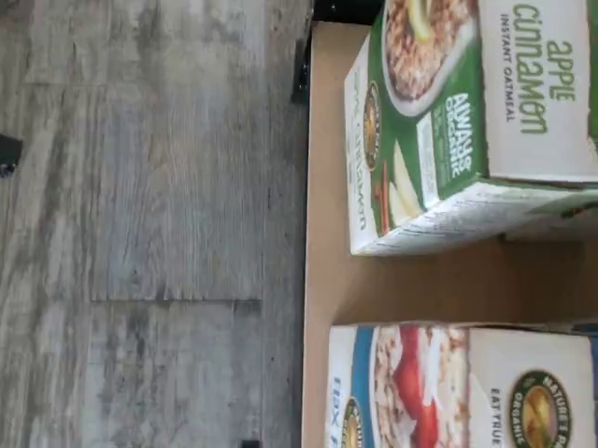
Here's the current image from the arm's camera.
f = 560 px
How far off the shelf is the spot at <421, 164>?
About 15.4cm.
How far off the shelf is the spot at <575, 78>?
About 20.0cm.
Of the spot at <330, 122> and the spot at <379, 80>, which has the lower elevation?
The spot at <330, 122>.
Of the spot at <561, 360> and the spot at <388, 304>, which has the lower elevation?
The spot at <388, 304>.
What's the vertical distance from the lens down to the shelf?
About 37.7cm.
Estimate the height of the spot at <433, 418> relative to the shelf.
About 17.9cm.
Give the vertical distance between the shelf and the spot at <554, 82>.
About 20.0cm.
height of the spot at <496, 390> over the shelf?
About 20.3cm.
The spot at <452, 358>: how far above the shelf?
About 19.7cm.
